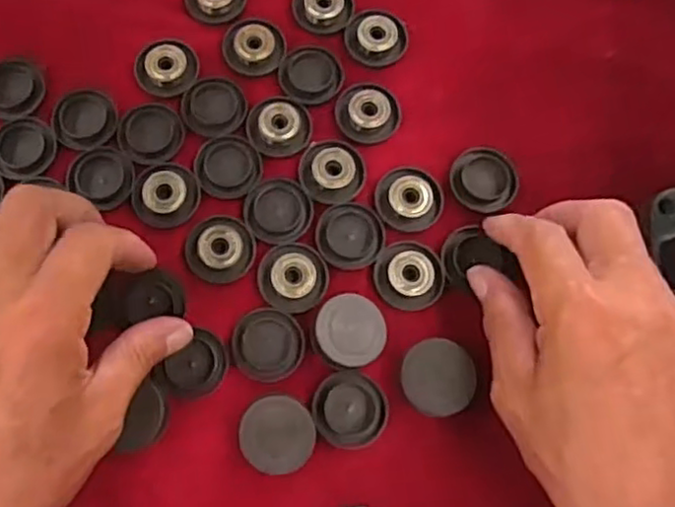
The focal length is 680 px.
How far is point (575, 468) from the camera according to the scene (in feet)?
0.851

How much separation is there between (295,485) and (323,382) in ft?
0.151

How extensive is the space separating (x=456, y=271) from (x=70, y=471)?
0.626ft

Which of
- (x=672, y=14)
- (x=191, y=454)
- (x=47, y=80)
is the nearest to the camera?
(x=191, y=454)

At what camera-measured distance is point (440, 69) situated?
1.188 ft

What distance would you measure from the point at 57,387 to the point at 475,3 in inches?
11.40

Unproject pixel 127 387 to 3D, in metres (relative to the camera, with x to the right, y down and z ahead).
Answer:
(-0.085, 0.054, 0.273)

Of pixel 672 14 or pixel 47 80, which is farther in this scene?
pixel 672 14

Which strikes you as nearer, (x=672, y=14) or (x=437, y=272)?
(x=437, y=272)

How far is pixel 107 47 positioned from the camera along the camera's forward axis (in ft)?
1.136

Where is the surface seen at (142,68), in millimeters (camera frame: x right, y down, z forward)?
(-101, -96, 341)

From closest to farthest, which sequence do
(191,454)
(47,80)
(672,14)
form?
(191,454) < (47,80) < (672,14)

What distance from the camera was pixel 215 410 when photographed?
1.014ft

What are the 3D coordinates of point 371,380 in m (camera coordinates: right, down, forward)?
(0.015, 0.058, 0.319)

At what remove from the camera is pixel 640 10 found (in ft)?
1.214

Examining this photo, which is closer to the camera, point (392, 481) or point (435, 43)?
point (392, 481)

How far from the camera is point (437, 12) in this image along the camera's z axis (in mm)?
375

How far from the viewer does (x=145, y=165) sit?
33.0 centimetres

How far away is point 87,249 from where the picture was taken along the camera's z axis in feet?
0.826

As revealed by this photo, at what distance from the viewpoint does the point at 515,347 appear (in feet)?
0.965

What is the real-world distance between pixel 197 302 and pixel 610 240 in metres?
0.181

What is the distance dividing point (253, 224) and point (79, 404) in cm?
12.2

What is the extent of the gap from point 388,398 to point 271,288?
73 millimetres
